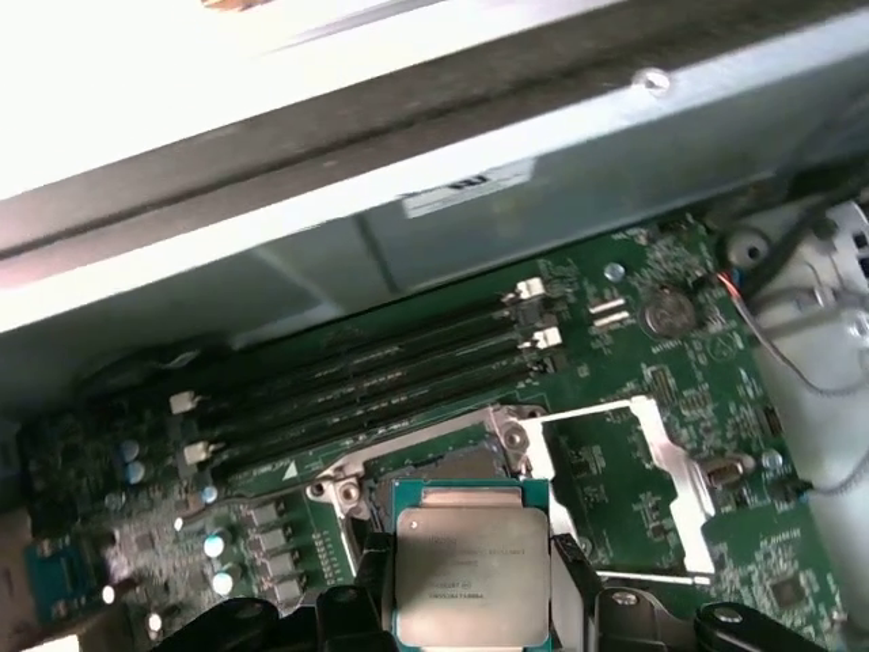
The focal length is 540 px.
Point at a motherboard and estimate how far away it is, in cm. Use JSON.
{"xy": [234, 476], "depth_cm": 22.0}
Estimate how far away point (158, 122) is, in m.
0.25
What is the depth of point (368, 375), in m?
0.22
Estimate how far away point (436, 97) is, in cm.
7.8
